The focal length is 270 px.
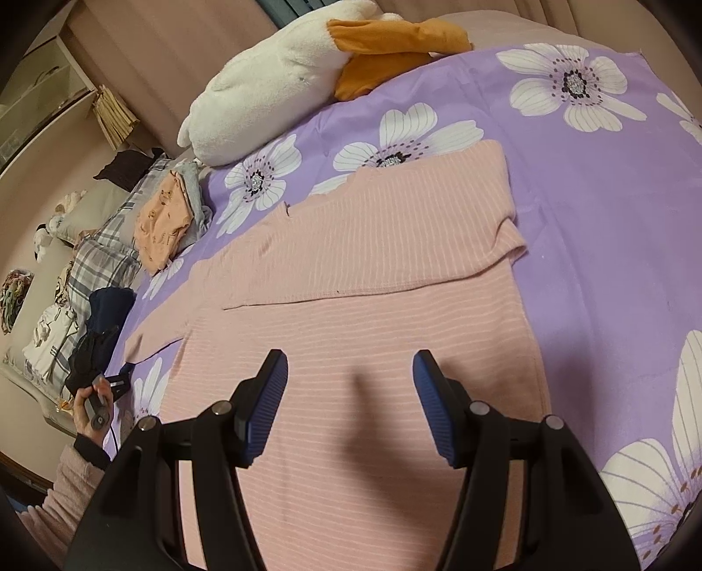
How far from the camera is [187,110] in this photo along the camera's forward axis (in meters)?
1.035

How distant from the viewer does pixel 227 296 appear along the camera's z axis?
0.309 metres

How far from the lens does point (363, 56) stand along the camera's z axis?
312mm

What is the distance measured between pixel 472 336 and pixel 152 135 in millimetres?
1887

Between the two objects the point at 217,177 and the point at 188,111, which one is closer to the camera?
the point at 217,177

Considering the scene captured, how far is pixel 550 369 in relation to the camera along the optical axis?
0.114 metres

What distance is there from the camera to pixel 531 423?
0.068 meters

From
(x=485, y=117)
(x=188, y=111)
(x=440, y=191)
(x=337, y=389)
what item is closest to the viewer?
(x=337, y=389)

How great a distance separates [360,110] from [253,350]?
36.8cm

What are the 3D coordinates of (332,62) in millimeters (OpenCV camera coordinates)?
(-31, -353, 312)

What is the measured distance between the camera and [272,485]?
14.2cm

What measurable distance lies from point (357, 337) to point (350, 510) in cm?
11.7

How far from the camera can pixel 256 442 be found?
0.072m

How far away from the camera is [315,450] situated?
0.148m

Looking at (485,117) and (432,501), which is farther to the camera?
(485,117)

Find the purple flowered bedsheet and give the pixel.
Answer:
(606,211)

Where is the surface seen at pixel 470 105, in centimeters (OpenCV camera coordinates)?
(16.6, -25.6, 28.7)

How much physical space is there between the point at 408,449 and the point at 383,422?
23 mm
